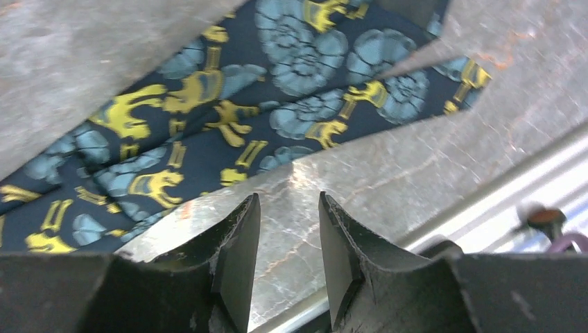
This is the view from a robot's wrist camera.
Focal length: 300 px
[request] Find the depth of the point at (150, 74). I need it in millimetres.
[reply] 154mm
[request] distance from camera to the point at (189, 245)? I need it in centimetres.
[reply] 8.6cm
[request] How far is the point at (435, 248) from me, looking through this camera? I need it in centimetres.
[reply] 22.4cm
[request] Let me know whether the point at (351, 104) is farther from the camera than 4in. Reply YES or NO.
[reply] YES
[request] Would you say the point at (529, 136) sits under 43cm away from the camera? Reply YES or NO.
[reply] YES
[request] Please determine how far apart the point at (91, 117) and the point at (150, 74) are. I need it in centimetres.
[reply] 3.8cm
